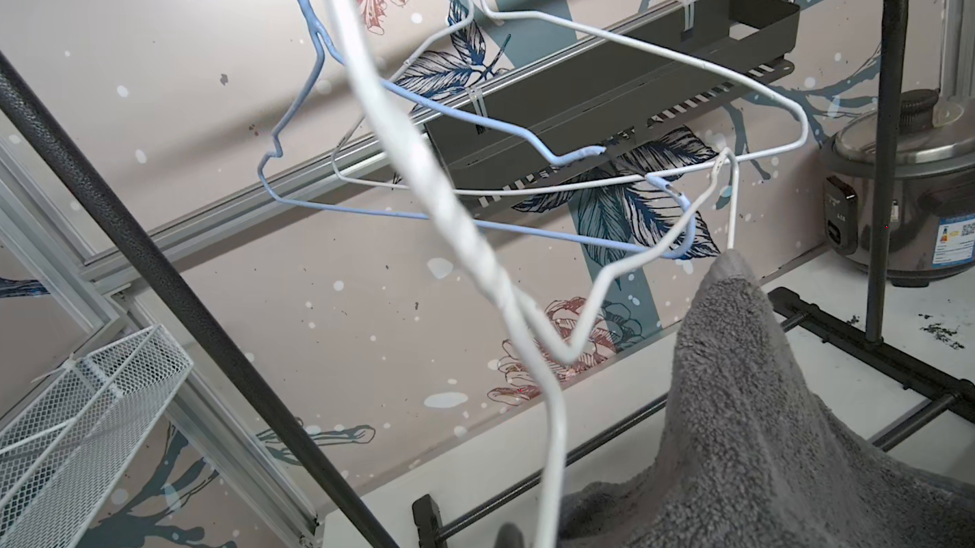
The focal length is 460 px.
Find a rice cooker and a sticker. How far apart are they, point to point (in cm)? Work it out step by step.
Rice cooker: pixel (958, 139), depth ≈ 54.6 cm
Sticker: pixel (958, 232), depth ≈ 56.8 cm
Gap across the image ≈ 10.4 cm
Depth gap = 56.8 − 54.6 = 2.2 cm
Total distance = √(gap across the image² + depth gap²) = √(10.4² + 2.2²) = 10.6 cm
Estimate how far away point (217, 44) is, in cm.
48.6
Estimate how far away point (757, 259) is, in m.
0.79
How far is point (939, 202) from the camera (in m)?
0.55
